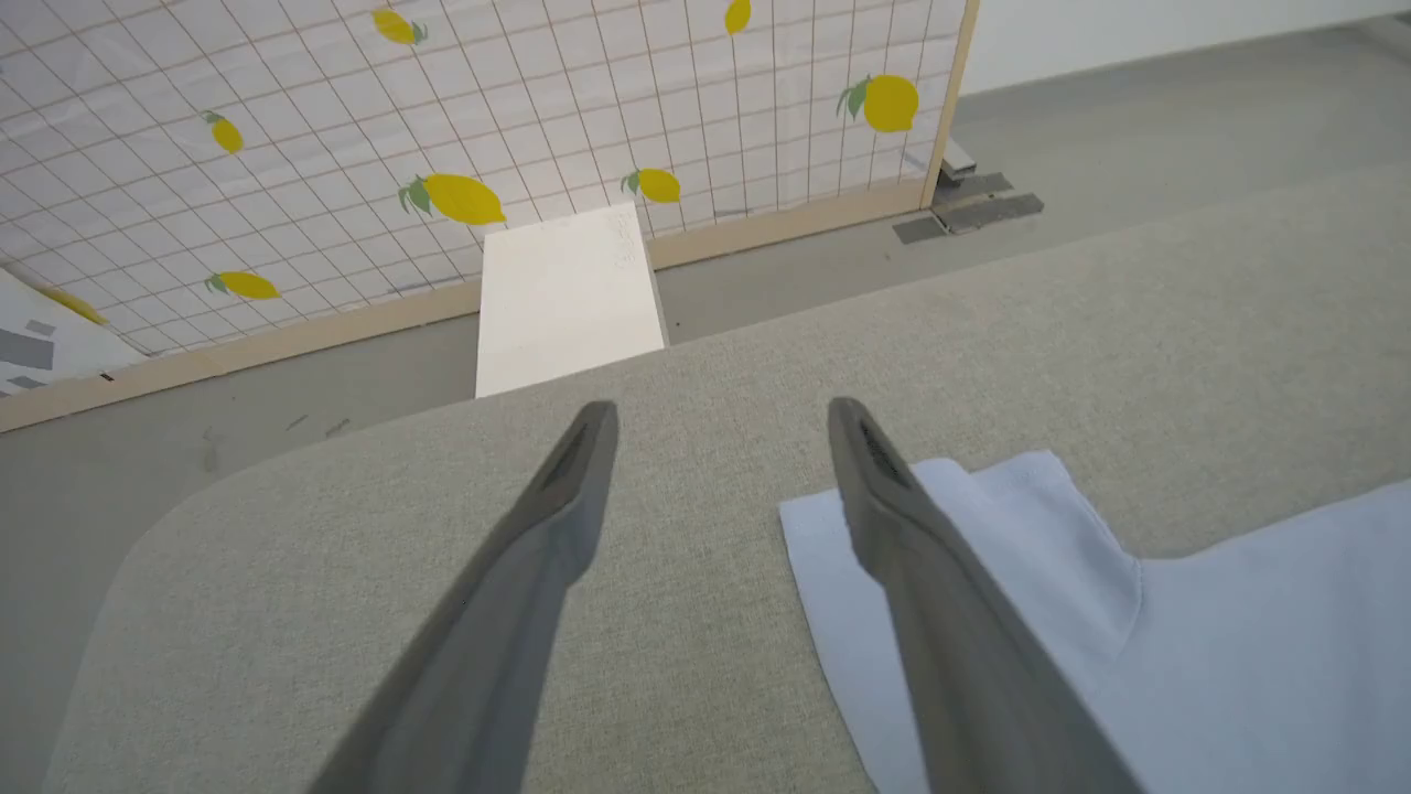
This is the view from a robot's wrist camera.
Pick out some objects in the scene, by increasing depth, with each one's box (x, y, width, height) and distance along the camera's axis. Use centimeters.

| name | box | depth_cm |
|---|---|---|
| lemon print partition screen | [0, 0, 973, 355] | 60.0 |
| white box | [476, 204, 191, 193] | 68.2 |

